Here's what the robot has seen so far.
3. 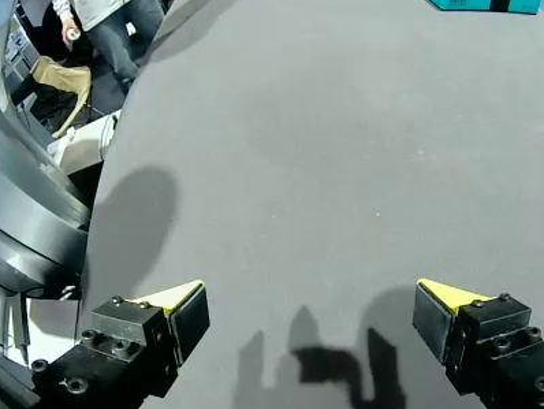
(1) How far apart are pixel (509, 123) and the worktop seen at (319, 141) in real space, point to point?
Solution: 243 millimetres
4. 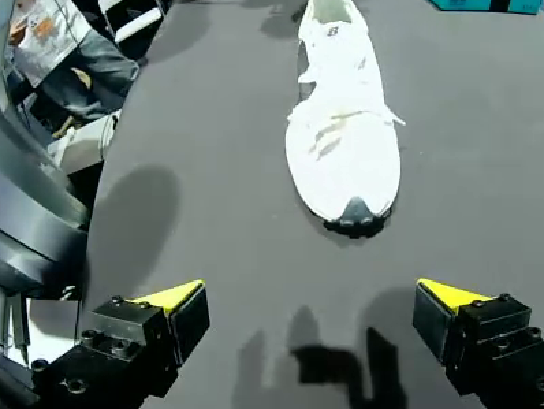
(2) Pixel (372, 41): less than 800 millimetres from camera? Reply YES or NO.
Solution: YES
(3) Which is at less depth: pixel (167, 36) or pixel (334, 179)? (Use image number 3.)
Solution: Pixel (334, 179)
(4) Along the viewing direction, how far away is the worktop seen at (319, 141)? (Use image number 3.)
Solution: 309 millimetres
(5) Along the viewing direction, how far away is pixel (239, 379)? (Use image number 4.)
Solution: 215 millimetres
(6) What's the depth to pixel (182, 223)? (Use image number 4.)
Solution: 303 millimetres
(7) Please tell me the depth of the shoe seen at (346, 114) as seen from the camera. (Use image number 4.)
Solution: 222 millimetres
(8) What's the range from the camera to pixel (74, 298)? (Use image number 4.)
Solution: 574 millimetres
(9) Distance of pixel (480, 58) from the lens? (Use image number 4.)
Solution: 315 millimetres
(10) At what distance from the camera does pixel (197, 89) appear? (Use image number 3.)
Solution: 413 millimetres
